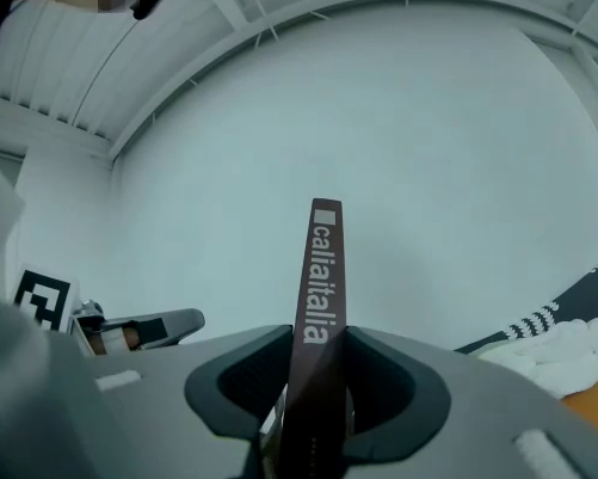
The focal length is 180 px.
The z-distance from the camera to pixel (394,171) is 573 millimeters.
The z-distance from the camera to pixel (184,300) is 907 millimeters.
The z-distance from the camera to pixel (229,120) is 892 millimeters.
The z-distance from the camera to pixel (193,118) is 1029 millimeters.
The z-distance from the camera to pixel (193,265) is 889 millimeters.
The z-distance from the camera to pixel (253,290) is 743 millimeters.
